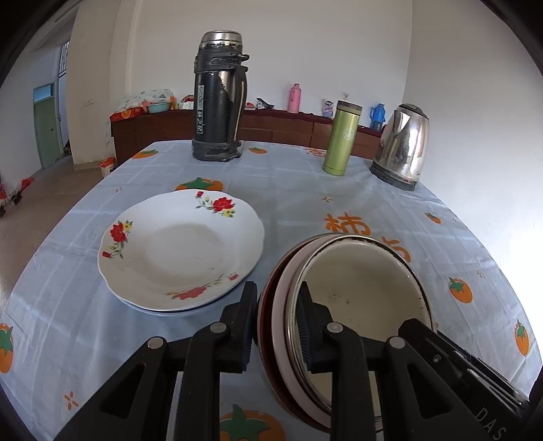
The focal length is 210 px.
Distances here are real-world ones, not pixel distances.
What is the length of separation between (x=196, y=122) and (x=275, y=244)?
1.196 feet

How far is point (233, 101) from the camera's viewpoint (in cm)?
38.7

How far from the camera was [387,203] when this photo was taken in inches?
15.89

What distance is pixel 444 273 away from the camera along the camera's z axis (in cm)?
24.9

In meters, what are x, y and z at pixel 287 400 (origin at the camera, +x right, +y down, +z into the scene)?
(0.005, 0.061, 0.058)

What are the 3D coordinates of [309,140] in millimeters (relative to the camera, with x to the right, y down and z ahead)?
(369, -977, 2002)

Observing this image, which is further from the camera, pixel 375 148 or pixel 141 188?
pixel 375 148

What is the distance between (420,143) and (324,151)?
0.33 metres

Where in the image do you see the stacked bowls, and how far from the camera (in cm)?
(360, 285), 13.7 cm

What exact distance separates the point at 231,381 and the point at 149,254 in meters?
0.15

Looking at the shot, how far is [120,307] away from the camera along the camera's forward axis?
0.16 m

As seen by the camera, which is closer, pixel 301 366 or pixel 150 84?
pixel 301 366

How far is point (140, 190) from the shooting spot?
0.33m

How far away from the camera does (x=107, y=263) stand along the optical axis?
14.8 centimetres

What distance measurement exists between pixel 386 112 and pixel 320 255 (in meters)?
2.85

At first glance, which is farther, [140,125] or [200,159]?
[140,125]

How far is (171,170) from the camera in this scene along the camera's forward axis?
41.1 cm

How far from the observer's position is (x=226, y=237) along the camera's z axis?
0.23 metres
